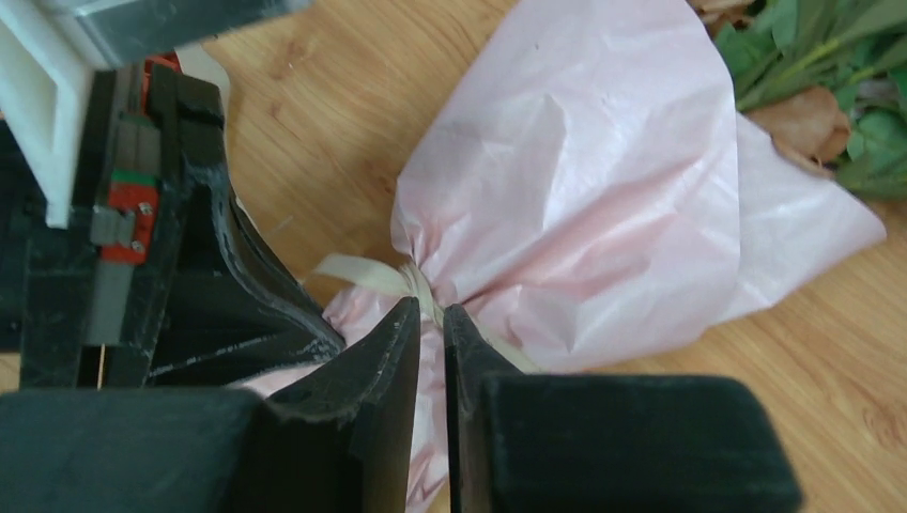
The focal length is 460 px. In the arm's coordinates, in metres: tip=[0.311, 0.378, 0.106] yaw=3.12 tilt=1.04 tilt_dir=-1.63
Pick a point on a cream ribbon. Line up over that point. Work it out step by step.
Cream ribbon: at (401, 282)
Where the gripper would land: (430, 312)
Gap right in the picture ≈ -0.011 m
Gap up in the picture ≈ 0.013 m
Picture right, in the arm's axes = (cos(yaw), sin(yaw)) = (cos(3.12), sin(3.12)) = (-1.000, 0.022)
Picture up, in the arm's axes = (-sin(yaw), cos(yaw)) = (-0.022, -1.000)
Move = gap right * picture right + gap up * picture up = -0.011 * (-1.000, 0.022) + 0.013 * (-0.022, -1.000) = (0.011, -0.013) m
New position = tip + move = (0.311, 0.378) + (0.011, -0.013) = (0.322, 0.365) m
Length of the move = sqrt(0.011^2 + (-0.013)^2) = 0.017 m
Lined up before moving (within 0.02 m)? 0.017 < 0.02, so yes
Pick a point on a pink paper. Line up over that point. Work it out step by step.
Pink paper: at (581, 224)
Where the gripper would land: (430, 312)
Gap right in the picture ≈ 0.058 m
Gap up in the picture ≈ 0.033 m
Picture right, in the arm's axes = (cos(yaw), sin(yaw)) = (cos(3.12), sin(3.12)) = (-1.000, 0.022)
Picture up, in the arm's axes = (-sin(yaw), cos(yaw)) = (-0.022, -1.000)
Move = gap right * picture right + gap up * picture up = 0.058 * (-1.000, 0.022) + 0.033 * (-0.022, -1.000) = (-0.059, -0.032) m
New position = tip + move = (0.311, 0.378) + (-0.059, -0.032) = (0.252, 0.346) m
Length of the move = sqrt((-0.059)^2 + (-0.032)^2) = 0.067 m
Lined up before moving (within 0.02 m)? 0.067 >= 0.02, so no
